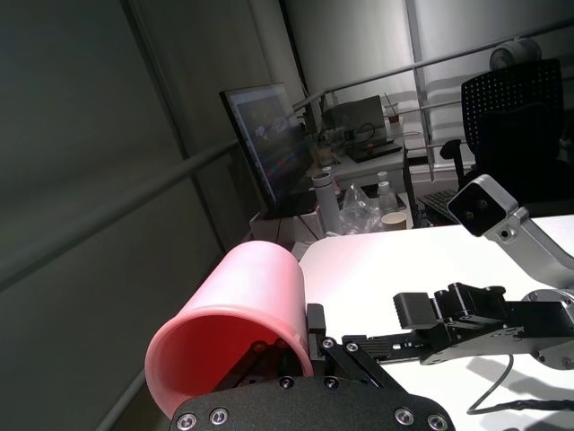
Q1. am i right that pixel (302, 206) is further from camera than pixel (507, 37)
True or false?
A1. false

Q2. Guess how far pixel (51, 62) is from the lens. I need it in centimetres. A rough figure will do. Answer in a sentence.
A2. The camera is 88 cm from pixel (51, 62).

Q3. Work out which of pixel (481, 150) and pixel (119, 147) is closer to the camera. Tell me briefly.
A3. Pixel (119, 147), by the look of it.

